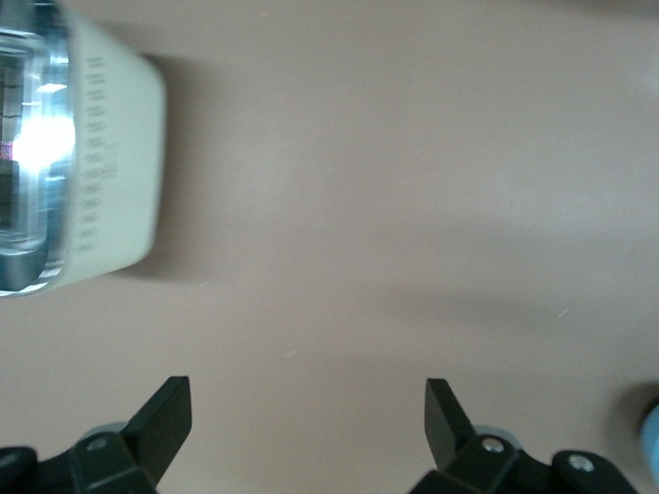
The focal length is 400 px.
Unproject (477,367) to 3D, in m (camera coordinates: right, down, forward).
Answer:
(0.183, 0.147, 0.503)

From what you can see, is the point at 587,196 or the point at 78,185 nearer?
the point at 78,185

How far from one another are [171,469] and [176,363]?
15.3cm

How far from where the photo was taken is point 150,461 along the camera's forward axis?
12.1cm

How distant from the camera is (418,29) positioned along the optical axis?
45.4 cm

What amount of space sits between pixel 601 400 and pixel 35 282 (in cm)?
63.6

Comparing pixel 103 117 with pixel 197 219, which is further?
pixel 197 219

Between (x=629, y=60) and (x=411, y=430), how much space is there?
1.684ft

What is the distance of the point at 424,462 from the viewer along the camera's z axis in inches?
20.54

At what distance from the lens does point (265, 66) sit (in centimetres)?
46.5

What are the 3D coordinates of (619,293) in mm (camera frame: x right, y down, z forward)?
(351, 52, 484)

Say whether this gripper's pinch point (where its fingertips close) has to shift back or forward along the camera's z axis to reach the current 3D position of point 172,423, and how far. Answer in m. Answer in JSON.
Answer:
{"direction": "back", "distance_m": 0.028}

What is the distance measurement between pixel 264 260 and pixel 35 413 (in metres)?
0.379

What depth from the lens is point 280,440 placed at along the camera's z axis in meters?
0.525

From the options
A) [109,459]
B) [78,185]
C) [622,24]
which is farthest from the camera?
[622,24]

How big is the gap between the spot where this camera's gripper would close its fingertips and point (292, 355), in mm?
354

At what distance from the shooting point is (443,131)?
0.468 m

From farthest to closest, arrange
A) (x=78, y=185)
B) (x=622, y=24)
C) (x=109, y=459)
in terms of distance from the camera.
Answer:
(x=622, y=24), (x=78, y=185), (x=109, y=459)

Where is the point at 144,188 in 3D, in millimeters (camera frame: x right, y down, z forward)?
(-203, -68, 429)

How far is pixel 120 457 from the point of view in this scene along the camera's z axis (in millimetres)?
103

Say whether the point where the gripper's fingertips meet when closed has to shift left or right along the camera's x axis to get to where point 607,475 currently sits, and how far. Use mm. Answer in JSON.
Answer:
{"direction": "right", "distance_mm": 75}

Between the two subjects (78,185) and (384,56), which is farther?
(384,56)

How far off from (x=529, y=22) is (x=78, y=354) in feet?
2.257

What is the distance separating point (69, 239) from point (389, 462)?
1.496 feet

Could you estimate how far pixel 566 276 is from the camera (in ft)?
1.588

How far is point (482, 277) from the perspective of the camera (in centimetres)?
48.8

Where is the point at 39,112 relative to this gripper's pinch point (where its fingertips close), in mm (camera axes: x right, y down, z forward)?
(-222, -172, 149)
